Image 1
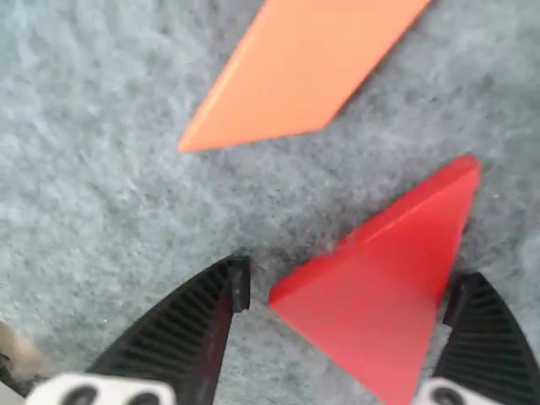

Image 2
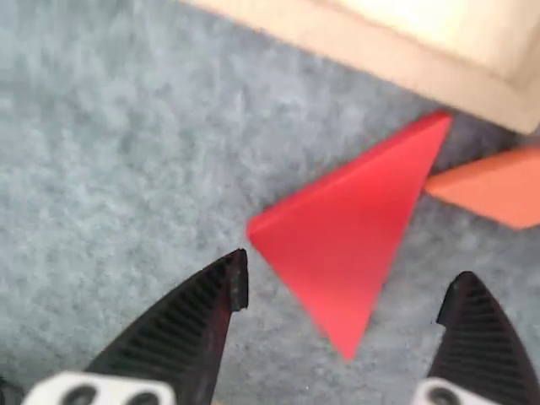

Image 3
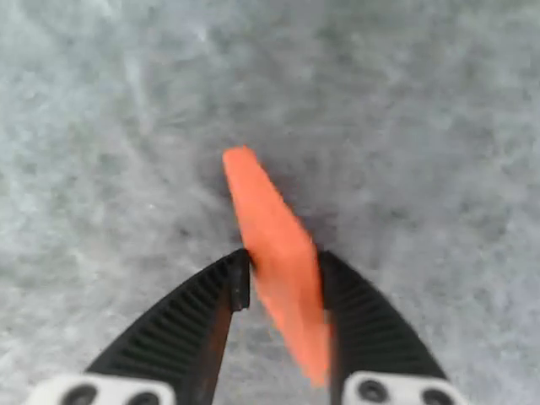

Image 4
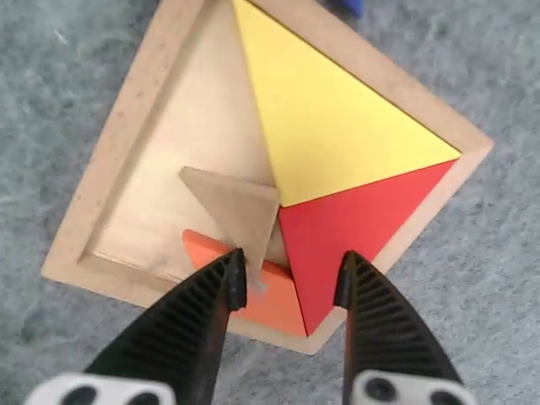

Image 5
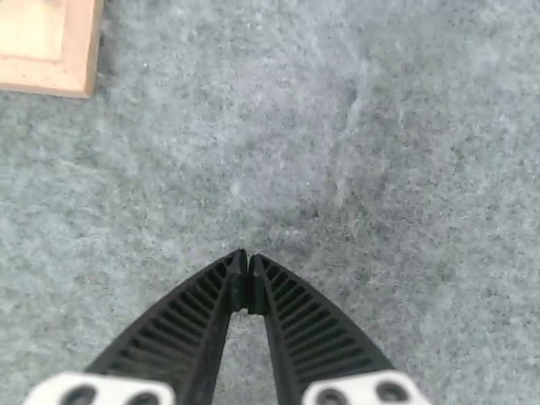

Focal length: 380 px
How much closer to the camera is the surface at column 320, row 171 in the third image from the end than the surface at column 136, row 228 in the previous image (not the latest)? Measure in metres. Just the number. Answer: 0.026
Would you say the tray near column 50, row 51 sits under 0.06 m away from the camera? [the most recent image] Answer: no
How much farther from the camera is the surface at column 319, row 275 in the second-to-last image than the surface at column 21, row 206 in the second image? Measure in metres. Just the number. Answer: 0.029
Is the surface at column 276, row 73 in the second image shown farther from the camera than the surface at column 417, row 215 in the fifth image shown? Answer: no
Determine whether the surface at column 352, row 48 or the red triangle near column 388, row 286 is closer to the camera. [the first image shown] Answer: surface at column 352, row 48
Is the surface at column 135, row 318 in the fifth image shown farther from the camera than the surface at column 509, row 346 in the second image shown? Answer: yes
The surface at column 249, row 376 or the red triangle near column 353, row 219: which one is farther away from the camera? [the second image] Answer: surface at column 249, row 376
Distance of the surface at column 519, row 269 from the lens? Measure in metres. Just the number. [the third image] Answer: 0.124
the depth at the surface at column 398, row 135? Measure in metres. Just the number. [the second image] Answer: 0.112
